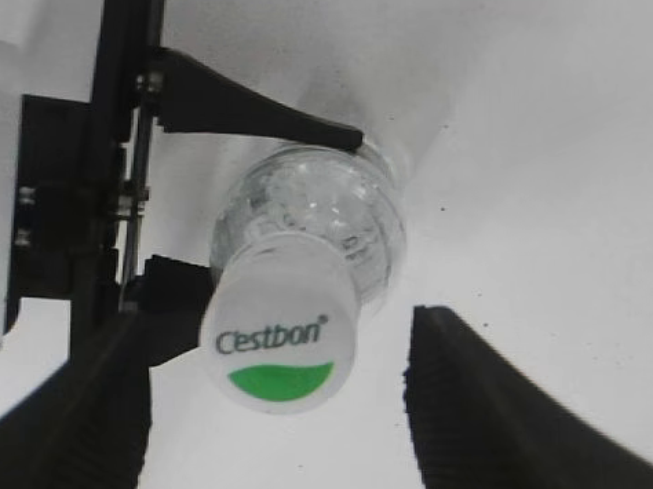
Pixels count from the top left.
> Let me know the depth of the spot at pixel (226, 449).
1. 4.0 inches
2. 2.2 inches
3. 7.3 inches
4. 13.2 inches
4
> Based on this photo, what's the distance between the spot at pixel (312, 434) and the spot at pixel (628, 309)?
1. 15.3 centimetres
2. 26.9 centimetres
1
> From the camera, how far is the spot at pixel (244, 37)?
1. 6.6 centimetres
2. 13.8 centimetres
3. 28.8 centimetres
3
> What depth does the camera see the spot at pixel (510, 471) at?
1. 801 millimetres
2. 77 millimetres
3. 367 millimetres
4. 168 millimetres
2
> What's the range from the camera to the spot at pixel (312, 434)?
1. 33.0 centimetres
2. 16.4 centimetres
1
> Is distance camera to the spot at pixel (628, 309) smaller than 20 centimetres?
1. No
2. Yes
1
